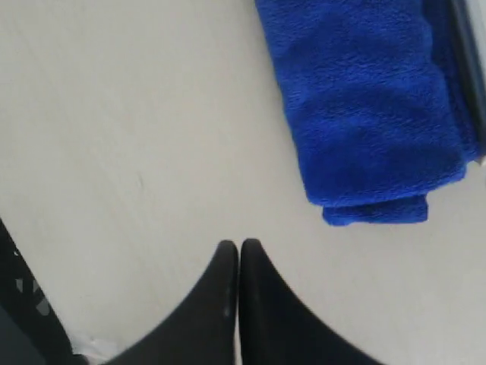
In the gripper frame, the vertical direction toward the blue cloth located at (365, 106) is up.
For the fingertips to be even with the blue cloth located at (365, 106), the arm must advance 2.3 inches.
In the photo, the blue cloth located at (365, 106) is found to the right of the gripper.
